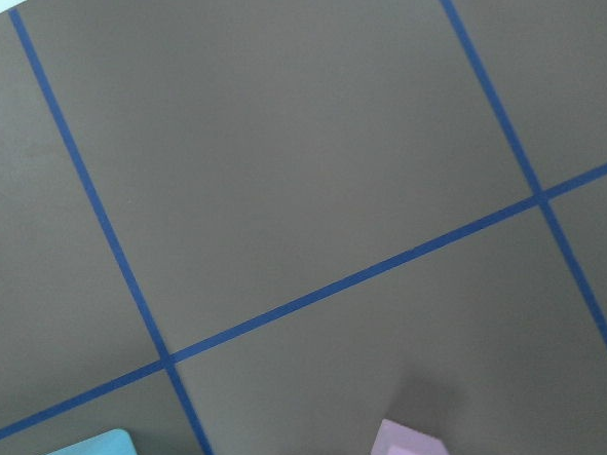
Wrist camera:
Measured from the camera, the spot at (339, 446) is 447mm away.
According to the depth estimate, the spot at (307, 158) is 466mm from the camera.
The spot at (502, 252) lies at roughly 457mm from the camera.
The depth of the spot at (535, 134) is 456mm.
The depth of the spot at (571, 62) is 455mm.
